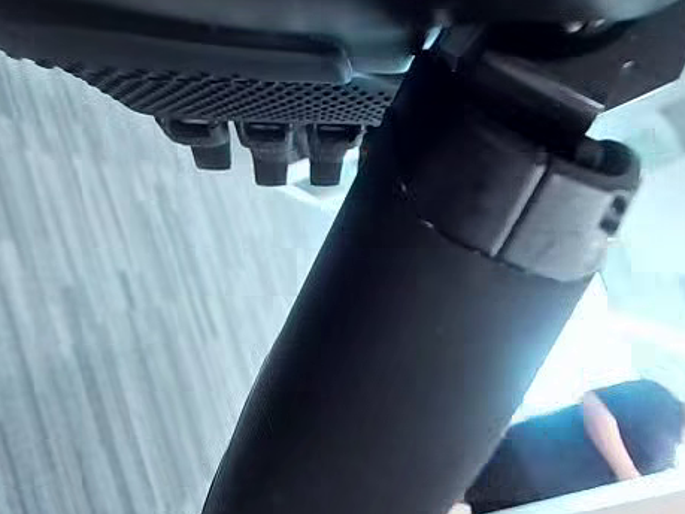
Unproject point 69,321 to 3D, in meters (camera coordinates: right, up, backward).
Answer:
(-0.614, -0.146, -1.000)

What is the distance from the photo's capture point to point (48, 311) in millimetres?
955

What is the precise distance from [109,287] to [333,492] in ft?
4.037

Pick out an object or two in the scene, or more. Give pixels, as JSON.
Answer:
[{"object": "person", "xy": [588, 441]}]

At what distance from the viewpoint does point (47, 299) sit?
95.9 cm

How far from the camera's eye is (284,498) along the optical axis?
0.284 ft

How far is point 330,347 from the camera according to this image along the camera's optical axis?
0.077 metres

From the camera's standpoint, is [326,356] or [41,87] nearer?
[326,356]

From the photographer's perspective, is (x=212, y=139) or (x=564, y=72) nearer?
(x=564, y=72)

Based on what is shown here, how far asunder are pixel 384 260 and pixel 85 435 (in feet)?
3.611

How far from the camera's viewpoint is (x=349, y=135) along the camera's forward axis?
138 mm

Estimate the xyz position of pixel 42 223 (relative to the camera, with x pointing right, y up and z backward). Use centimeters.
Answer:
(-68.8, 7.7, -101.6)

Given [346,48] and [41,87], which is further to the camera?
[41,87]

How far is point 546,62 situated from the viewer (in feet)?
0.186

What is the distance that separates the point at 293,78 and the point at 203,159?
8.8 centimetres

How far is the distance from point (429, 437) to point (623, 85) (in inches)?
2.37

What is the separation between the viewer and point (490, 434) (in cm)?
7.9

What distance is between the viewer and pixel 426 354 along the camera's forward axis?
67 millimetres
